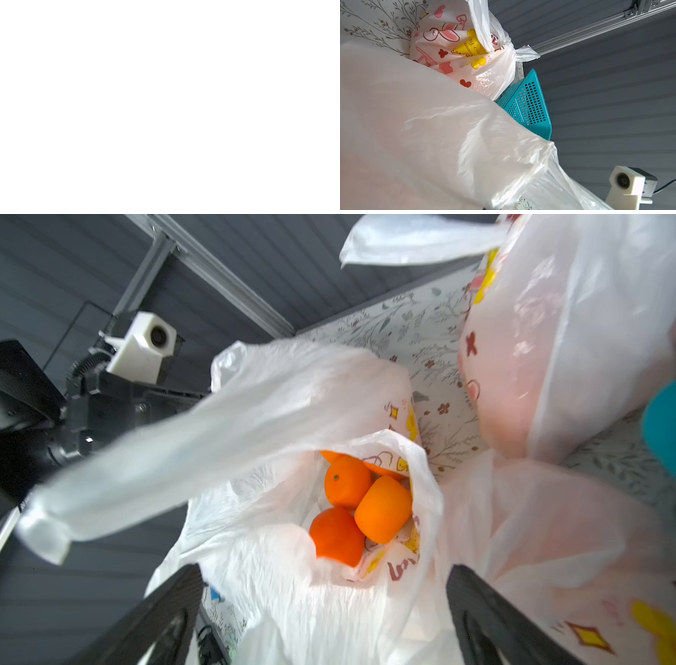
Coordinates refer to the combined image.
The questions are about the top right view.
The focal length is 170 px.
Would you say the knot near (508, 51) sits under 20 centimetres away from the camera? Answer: No.
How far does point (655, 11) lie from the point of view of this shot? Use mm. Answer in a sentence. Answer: Looking through the camera, point (655, 11) is about 653 millimetres away.
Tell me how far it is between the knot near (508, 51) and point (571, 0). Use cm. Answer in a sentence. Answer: As the crow flies, the knot near (508, 51) to point (571, 0) is 37.6 centimetres.
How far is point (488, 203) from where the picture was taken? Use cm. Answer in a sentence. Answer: From the viewpoint of this photo, point (488, 203) is 8.6 centimetres away.
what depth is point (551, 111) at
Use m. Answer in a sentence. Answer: Point (551, 111) lies at roughly 0.800 metres from the camera.
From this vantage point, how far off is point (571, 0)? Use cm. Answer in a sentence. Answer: The camera is separated from point (571, 0) by 57.7 centimetres.
